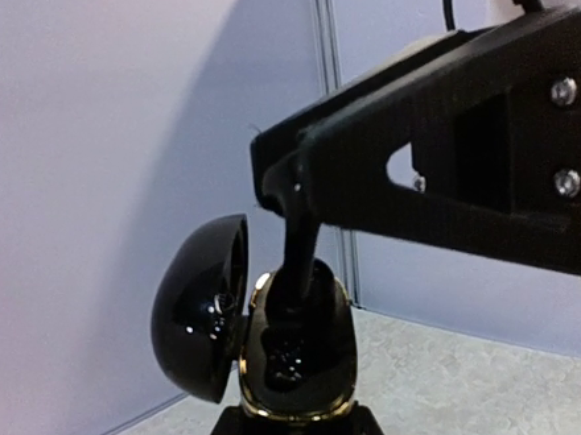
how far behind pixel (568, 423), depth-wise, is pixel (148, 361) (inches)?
The gap is 6.8 inches.
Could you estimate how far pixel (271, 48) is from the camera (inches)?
Close to 30.8 inches.
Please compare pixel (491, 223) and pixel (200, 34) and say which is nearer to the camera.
Pixel (491, 223) is nearer.
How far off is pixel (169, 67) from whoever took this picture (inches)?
Depth: 25.2 inches.
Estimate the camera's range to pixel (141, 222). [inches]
It's 24.9 inches away.
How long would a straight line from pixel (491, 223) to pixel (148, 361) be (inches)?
It's about 26.2 inches.
